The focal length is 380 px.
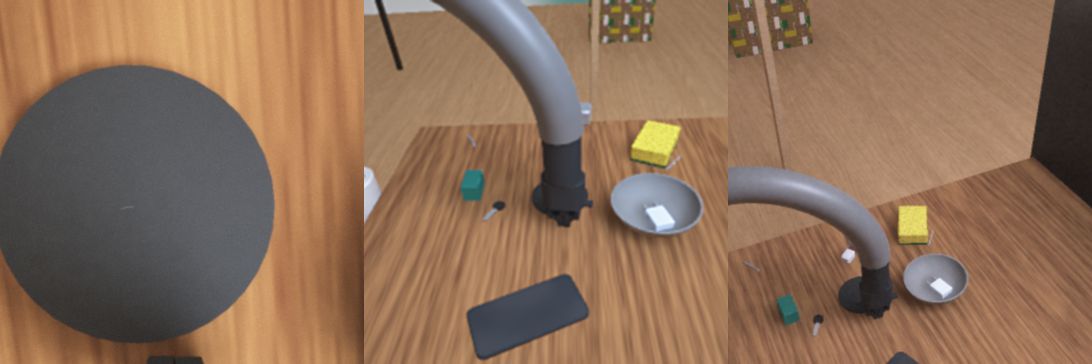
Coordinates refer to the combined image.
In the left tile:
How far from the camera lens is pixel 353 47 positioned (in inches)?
5.12

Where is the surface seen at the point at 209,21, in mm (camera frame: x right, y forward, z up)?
(9, 129, 55)

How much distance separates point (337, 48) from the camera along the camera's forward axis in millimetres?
130

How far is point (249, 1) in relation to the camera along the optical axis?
12.8cm

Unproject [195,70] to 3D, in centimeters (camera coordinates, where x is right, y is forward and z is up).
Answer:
(0.5, 13.1, 3.9)

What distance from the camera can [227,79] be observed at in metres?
0.131

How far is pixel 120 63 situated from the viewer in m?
0.130

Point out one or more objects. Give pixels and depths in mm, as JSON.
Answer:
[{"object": "coaster", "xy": [133, 204], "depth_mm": 133}]

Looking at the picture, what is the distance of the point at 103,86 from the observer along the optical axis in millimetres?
128

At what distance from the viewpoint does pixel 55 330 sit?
14.3cm

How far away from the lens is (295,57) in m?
0.131
